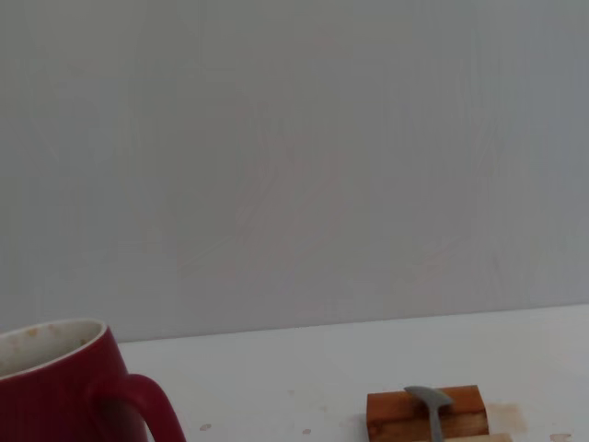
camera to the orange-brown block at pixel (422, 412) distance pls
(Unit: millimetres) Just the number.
284

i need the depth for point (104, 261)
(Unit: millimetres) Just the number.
498

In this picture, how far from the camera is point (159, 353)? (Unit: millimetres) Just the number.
479

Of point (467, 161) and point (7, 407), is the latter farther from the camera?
No.

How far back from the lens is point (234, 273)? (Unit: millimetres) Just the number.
483

